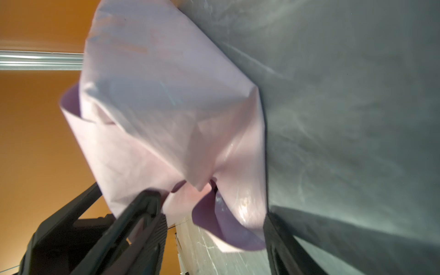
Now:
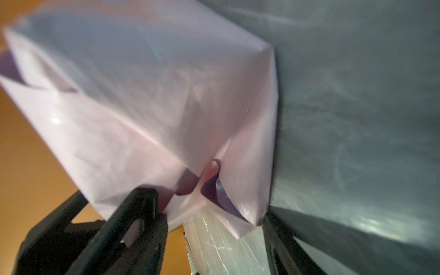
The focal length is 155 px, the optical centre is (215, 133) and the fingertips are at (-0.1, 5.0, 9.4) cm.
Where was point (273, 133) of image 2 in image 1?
[263, 153]
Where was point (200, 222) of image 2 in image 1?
[192, 223]
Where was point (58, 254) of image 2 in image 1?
[66, 245]
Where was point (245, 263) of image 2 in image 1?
[231, 261]
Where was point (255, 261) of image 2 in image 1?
[240, 258]
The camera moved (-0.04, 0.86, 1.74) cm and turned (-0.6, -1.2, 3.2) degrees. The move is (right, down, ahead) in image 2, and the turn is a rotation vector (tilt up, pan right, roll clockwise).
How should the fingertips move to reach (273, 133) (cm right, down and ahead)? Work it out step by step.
Same point in image 1: (263, 153)
Lens distortion: small
Without the rotation = (263, 153) rotated by (0.6, 1.2, -3.2) degrees = (268, 149)
Disparity in y = 149 - 133 = 16 px
Pixels from centre = 149 - 133 = 16 px
Depth = (focal length * move down - pixels from centre * move ahead) / disparity = (155 * 0.86 - 16 * 1.74) / 16 = (133.3 - 27.84) / 16 = 105.46 / 16 = 6.6 cm
Right of the camera = (x - centre x) * depth / focal length = (273 - 215) * 6.6 / 155 = 2.5 cm
Down from the camera = (y - centre y) * depth / focal length = (133 - 133) * 6.6 / 155 = 0.0 cm
From the fingertips = (right, down, depth) - fingertips = (2.5, 0.0, 6.6) - (-0.1, 5.0, 9.4) = (2.6, -5.0, -2.8) cm
Between the fingers? no
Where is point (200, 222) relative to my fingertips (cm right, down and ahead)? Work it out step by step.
Same point in image 1: (192, 223)
Lens distortion: small
Without the rotation = (192, 223) rotated by (0.6, 1.2, -3.2) degrees = (200, 222)
Disparity in x = 200 - 200 = 0 px, too small to triangulate
Estimated depth: about 29.6 cm
Right of the camera: about -2.9 cm
Down from the camera: about 16.1 cm
From the fingertips = (right, down, depth) - fingertips = (-2.9, 16.1, 29.6) - (-0.1, 5.0, 9.4) = (-2.8, 11.1, 20.2) cm
Between the fingers? no
